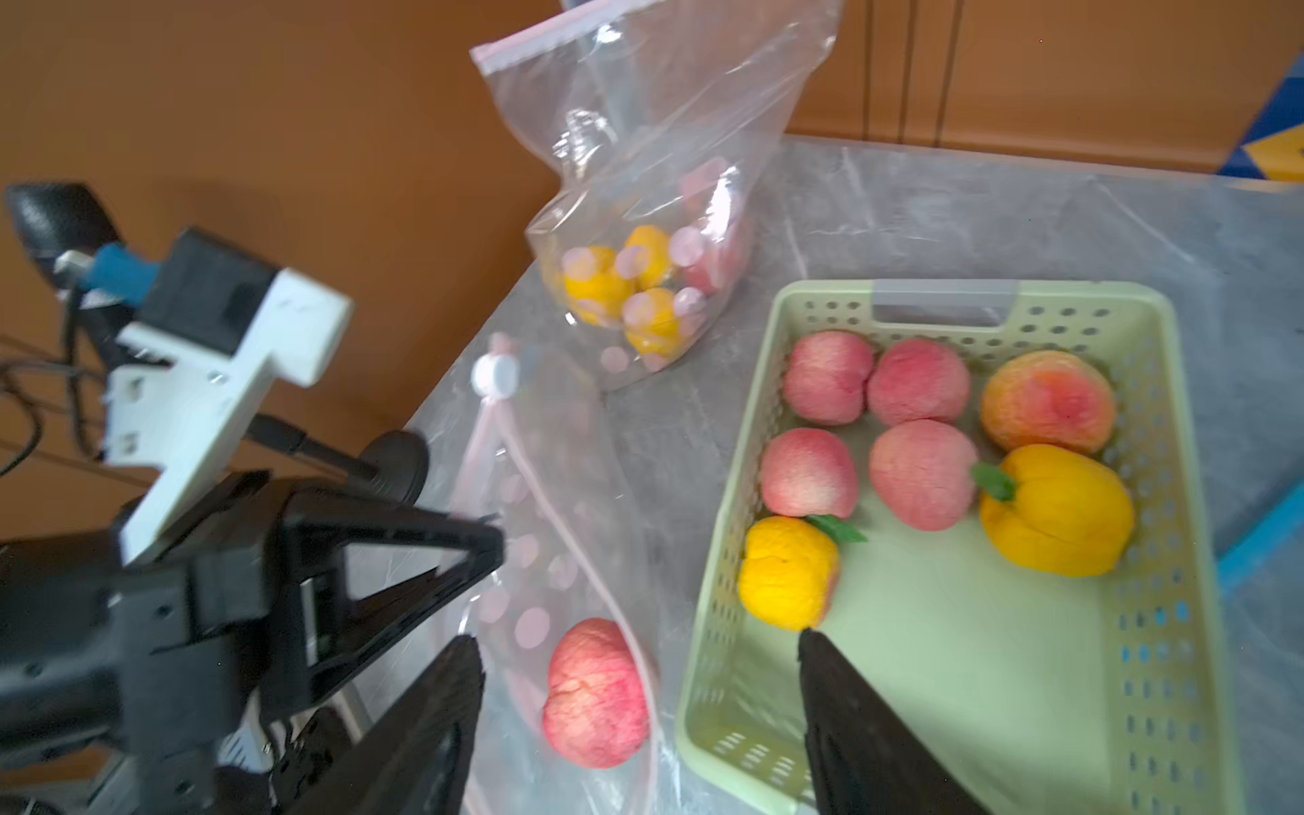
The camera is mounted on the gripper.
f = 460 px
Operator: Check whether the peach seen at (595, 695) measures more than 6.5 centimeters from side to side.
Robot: No
